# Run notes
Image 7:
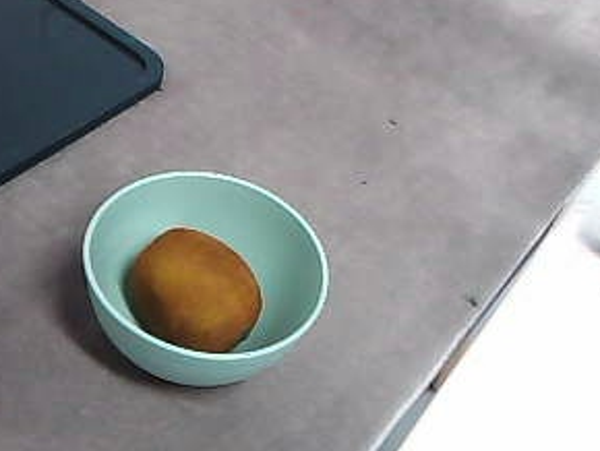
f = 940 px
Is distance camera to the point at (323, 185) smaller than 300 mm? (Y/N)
N
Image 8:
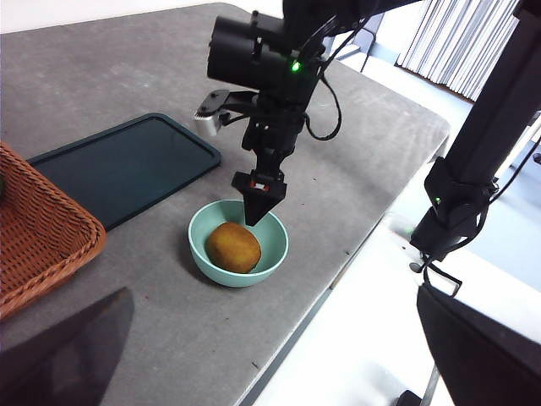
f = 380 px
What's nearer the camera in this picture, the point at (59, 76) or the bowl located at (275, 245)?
The bowl located at (275, 245)
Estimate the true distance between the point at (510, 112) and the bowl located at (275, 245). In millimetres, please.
About 320 mm
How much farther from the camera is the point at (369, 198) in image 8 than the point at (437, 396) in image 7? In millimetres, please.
156 mm
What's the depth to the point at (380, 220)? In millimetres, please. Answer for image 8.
About 636 mm
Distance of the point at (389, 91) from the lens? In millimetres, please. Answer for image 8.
About 1026 mm
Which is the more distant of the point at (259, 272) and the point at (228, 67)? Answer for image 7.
The point at (228, 67)
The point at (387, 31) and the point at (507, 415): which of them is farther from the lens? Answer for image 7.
The point at (387, 31)
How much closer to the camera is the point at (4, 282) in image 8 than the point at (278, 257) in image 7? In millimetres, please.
109 mm
